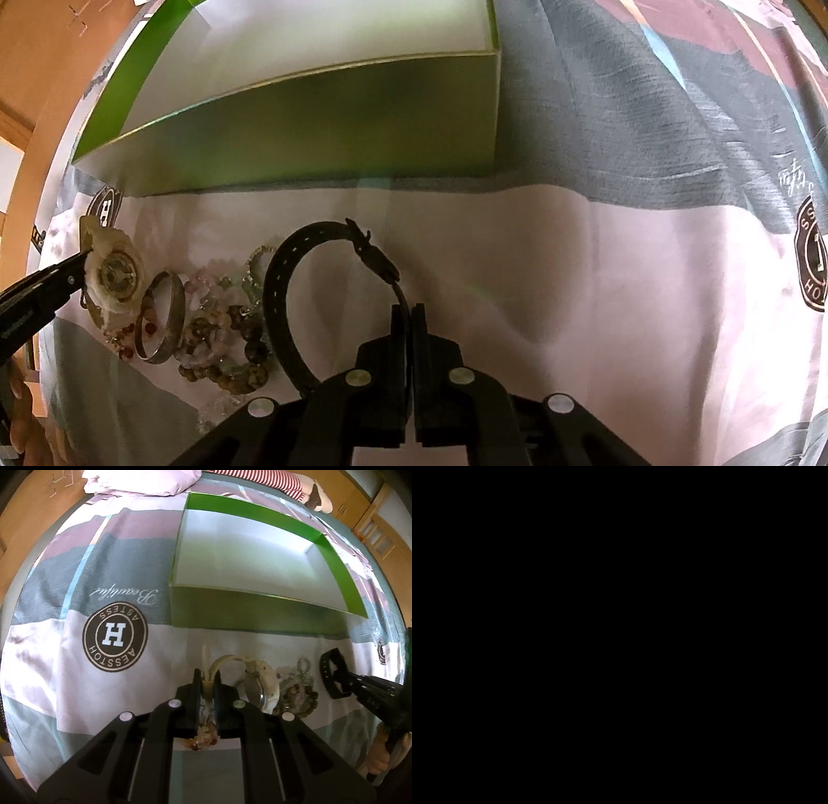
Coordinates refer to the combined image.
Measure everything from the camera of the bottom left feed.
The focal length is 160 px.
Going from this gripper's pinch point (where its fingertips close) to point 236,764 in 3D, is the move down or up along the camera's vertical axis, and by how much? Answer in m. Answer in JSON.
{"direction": "down", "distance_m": 0.104}

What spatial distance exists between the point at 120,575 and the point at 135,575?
2.3 cm

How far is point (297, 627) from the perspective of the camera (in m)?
0.166

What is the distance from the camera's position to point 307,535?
0.224 meters

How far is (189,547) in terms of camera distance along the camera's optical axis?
0.708 feet

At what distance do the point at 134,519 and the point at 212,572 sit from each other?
219 mm

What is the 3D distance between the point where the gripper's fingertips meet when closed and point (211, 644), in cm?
4.5

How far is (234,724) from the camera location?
63 mm

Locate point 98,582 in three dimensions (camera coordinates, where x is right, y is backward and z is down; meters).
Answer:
(-0.145, -0.171, -0.069)

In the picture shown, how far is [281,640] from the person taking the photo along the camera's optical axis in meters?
0.184

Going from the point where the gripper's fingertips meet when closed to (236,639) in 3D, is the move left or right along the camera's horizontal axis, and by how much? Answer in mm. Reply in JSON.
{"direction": "right", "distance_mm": 34}

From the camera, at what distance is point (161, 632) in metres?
0.165

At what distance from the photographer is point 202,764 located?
0.120 m

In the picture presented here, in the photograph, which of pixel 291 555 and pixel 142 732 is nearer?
pixel 142 732

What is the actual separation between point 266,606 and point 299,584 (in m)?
0.158

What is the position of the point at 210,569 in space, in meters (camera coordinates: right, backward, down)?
(0.006, -0.206, -0.089)

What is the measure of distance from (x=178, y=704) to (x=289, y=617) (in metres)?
0.132

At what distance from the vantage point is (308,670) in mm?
176

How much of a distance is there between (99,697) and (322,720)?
0.915ft

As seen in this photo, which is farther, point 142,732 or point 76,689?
point 76,689

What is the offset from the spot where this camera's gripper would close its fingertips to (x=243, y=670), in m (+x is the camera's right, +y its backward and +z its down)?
(0.040, -0.033, 0.005)

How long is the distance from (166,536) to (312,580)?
0.279 metres

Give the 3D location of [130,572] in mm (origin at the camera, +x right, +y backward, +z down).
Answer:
(-102, -187, -84)

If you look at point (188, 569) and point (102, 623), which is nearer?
point (102, 623)

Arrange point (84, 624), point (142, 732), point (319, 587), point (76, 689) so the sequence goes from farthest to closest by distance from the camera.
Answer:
point (319, 587) > point (84, 624) > point (76, 689) > point (142, 732)

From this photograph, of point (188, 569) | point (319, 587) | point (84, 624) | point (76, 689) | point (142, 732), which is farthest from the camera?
point (319, 587)

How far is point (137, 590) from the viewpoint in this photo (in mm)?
178
